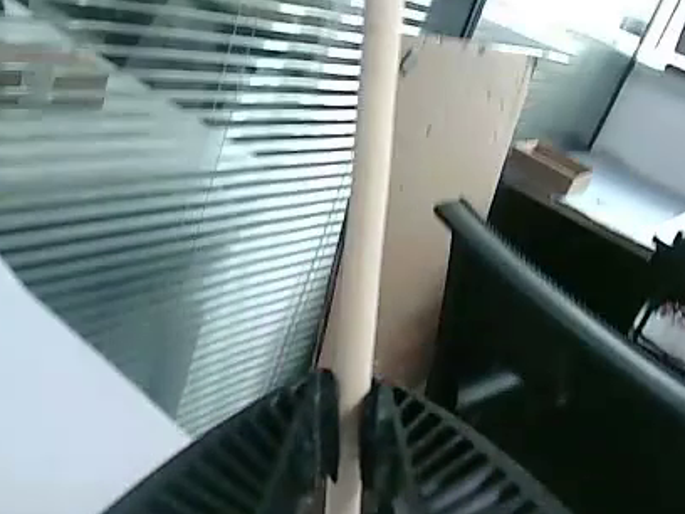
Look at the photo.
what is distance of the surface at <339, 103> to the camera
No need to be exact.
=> about 112 cm
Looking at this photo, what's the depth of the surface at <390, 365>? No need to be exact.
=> about 147 cm
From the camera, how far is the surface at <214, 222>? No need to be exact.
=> about 105 cm
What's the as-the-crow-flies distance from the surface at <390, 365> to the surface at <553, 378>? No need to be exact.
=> about 89 cm
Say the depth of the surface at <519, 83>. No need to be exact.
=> about 141 cm
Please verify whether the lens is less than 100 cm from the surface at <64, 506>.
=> yes
